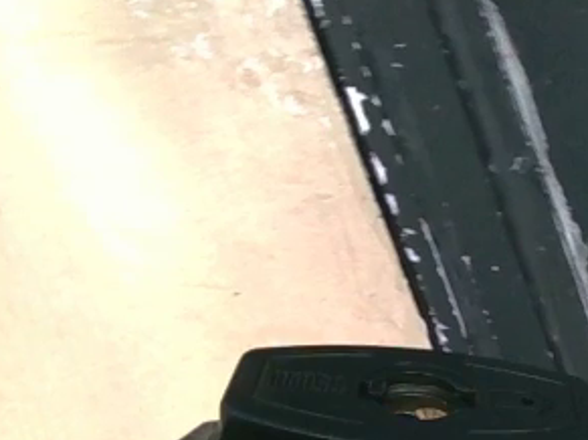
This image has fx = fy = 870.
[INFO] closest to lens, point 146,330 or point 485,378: point 485,378
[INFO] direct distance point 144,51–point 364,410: 0.230 m
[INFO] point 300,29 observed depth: 0.331 m
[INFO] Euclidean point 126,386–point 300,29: 0.144 m
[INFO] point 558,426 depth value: 0.119 m
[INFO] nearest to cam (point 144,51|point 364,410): point 364,410
